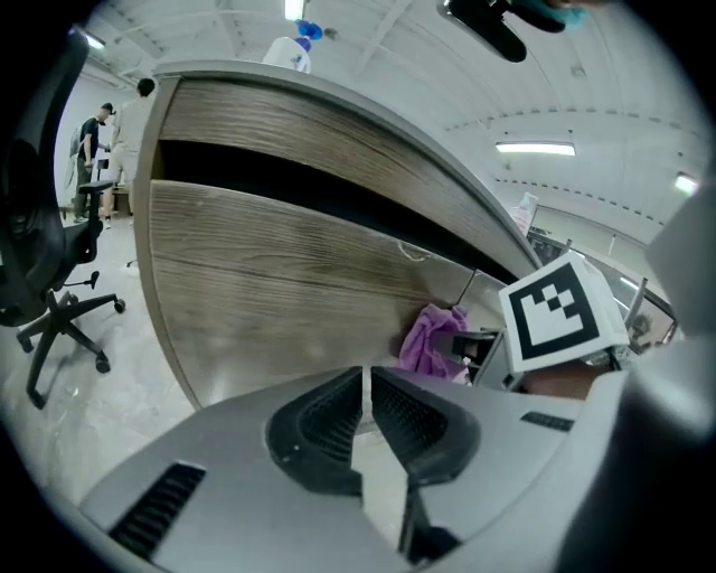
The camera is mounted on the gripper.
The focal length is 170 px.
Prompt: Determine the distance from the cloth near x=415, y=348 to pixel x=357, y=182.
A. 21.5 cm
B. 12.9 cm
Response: A

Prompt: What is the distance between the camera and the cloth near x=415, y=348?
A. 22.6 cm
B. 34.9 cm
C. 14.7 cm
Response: A

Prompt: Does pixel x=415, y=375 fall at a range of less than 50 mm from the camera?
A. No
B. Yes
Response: A

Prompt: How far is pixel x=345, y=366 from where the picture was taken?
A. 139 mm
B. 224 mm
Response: B

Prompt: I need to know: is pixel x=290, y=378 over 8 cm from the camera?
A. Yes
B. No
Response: A

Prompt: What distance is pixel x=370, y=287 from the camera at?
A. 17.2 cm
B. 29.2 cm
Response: A

